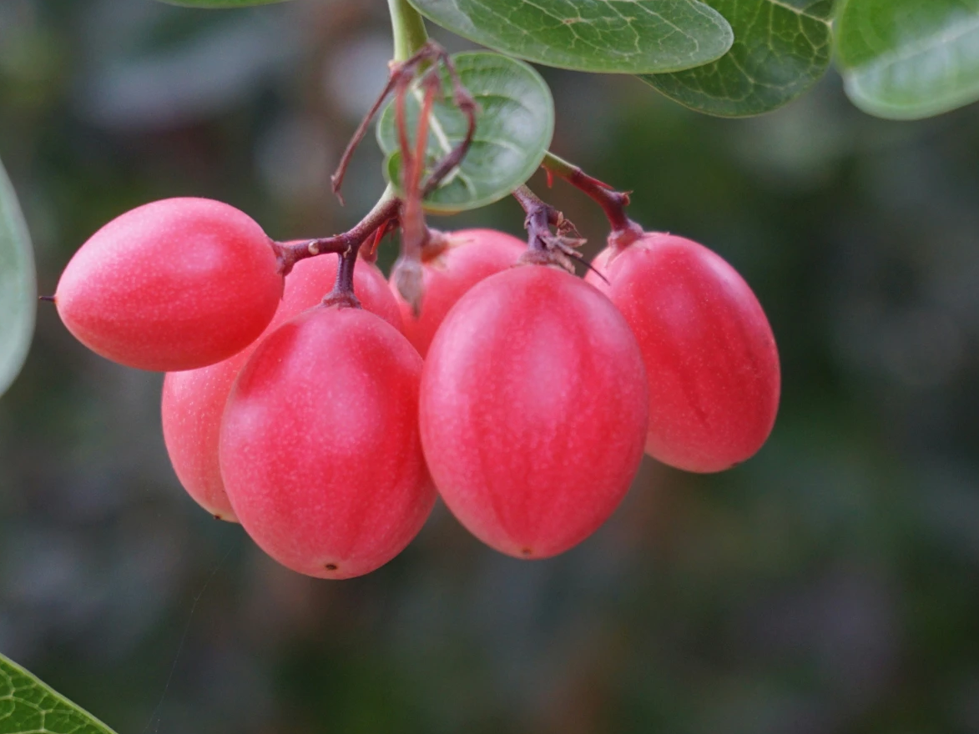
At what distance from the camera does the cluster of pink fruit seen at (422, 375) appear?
approximately 16.5 cm
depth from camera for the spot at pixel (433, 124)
approximately 16.2 cm
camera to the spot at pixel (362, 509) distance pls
approximately 16.5 cm
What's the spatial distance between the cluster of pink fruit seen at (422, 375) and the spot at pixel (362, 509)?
approximately 1.0 cm
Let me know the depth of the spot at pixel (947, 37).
approximately 14.1 cm
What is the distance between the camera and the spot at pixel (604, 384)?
approximately 16.0 cm
